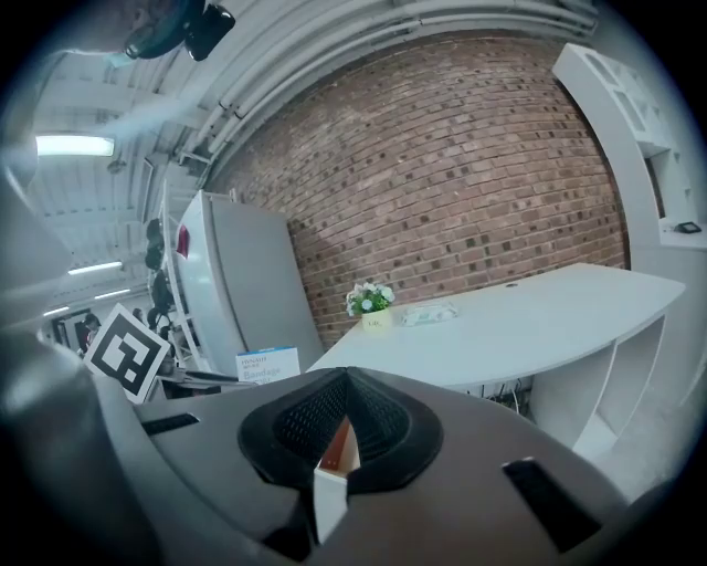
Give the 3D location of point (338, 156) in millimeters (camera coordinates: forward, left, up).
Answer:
(860, 81, 765)

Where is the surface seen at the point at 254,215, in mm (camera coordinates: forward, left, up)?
(786, 522, 369)

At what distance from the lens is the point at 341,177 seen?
878 mm

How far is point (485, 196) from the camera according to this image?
0.626m

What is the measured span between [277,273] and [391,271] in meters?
0.620

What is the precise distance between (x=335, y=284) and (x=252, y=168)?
1.240 m

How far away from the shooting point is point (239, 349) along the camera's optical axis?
1.960 feet

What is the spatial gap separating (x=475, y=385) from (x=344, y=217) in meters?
0.930

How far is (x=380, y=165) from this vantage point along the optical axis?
78.6cm

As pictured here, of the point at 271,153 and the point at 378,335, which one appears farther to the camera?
the point at 271,153

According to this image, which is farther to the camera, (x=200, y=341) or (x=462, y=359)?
(x=200, y=341)

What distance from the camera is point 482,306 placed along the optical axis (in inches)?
20.10

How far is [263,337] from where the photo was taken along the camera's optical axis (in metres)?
0.702

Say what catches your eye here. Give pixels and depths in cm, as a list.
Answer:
- box [267,364]: 20.8 cm

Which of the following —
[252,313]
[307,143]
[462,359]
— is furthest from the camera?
[307,143]

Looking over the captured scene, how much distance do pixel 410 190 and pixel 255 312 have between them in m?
0.956

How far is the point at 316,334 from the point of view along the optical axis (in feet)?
3.456

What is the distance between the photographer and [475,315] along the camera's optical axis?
47.0 cm
